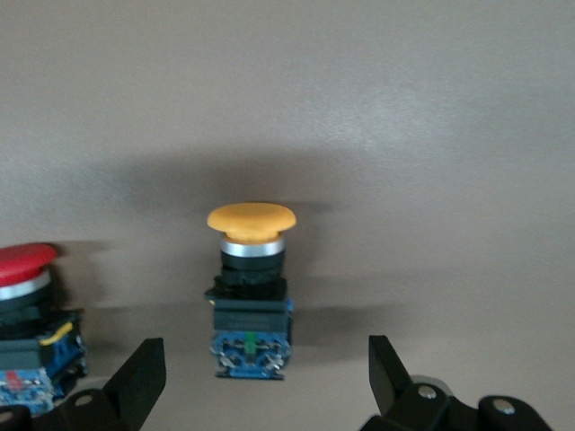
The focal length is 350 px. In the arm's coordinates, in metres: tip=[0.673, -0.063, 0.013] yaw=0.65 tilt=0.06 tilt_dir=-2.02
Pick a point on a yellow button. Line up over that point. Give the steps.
Yellow button: at (250, 222)
Where the gripper would land: (266, 343)
Gap right in the picture ≈ -0.006 m
Gap up in the picture ≈ 0.058 m
Picture right, in the arm's axes = (cos(yaw), sin(yaw)) = (cos(0.65), sin(0.65)) = (0.796, 0.605)
Picture up, in the arm's axes = (-sin(yaw), cos(yaw)) = (-0.605, 0.796)
Move = gap right × picture right + gap up × picture up = -0.006 × (0.796, 0.605) + 0.058 × (-0.605, 0.796) = (-0.040, 0.043) m
Goal = tip + move = (0.673, -0.063) + (-0.040, 0.043) = (0.633, -0.020) m
Length of the move = √((-0.040)² + 0.043²) = 0.059 m
Already lined up (within 0.02 m)? 0.059 ≥ 0.02, so no
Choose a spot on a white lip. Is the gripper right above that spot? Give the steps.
White lip: at (14, 291)
Where the gripper would land: (266, 343)
Gap right in the picture ≈ -0.116 m
Gap up in the picture ≈ 0.027 m
Picture right, in the arm's axes = (cos(yaw), sin(yaw)) = (cos(0.65), sin(0.65)) = (0.796, 0.605)
Picture up, in the arm's axes = (-sin(yaw), cos(yaw)) = (-0.605, 0.796)
Move = gap right × picture right + gap up × picture up = -0.116 × (0.796, 0.605) + 0.027 × (-0.605, 0.796) = (-0.109, -0.049) m
Goal = tip + move = (0.673, -0.063) + (-0.109, -0.049) = (0.564, -0.112) m
Length of the move = √((-0.109)² + (-0.049)²) = 0.120 m
Lined up (within 0.02 m)? 0.120 ≥ 0.02, so no
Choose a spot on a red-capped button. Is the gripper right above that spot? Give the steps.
Red-capped button: at (22, 260)
Where the gripper would land: (266, 343)
Gap right in the picture ≈ -0.115 m
Gap up in the picture ≈ 0.041 m
Picture right, in the arm's axes = (cos(yaw), sin(yaw)) = (cos(0.65), sin(0.65)) = (0.796, 0.605)
Picture up, in the arm's axes = (-sin(yaw), cos(yaw)) = (-0.605, 0.796)
Move = gap right × picture right + gap up × picture up = -0.115 × (0.796, 0.605) + 0.041 × (-0.605, 0.796) = (-0.116, -0.037) m
Goal = tip + move = (0.673, -0.063) + (-0.116, -0.037) = (0.557, -0.100) m
Length of the move = √((-0.116)² + (-0.037)²) = 0.122 m
Lined up (within 0.02 m)? 0.122 ≥ 0.02, so no
